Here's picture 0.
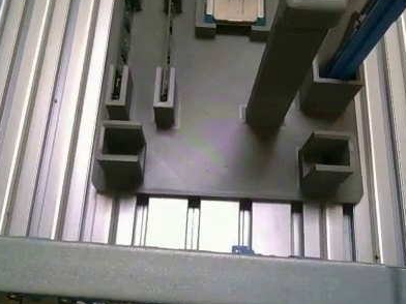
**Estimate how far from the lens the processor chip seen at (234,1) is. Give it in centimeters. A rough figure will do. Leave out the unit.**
37

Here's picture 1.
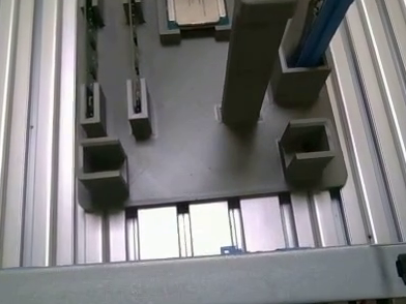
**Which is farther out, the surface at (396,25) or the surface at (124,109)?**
surface at (396,25)

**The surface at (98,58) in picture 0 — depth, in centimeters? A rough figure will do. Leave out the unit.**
36

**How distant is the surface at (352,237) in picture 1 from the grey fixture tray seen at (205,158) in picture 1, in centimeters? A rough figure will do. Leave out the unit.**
13

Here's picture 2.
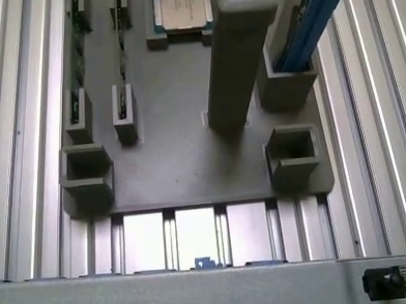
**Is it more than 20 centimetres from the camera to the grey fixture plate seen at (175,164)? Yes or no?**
yes

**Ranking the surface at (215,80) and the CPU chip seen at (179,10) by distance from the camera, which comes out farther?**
CPU chip seen at (179,10)

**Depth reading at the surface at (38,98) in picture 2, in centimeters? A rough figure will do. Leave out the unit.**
35

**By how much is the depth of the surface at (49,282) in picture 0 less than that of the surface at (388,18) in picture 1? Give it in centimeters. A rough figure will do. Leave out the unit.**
28

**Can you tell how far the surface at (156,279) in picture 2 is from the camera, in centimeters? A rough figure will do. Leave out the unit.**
12

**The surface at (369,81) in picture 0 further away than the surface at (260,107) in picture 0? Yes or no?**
yes

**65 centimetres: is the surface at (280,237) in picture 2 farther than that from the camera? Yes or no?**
no

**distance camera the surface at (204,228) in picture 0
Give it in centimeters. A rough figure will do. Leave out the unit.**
30

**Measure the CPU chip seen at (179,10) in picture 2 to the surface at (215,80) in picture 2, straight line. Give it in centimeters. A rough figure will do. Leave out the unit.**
12

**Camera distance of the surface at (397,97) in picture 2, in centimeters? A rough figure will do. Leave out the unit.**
36

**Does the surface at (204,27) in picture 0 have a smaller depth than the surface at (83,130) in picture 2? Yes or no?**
no

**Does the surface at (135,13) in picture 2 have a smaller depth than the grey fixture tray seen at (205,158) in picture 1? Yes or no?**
no

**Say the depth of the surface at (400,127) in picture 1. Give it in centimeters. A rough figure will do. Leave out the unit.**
35

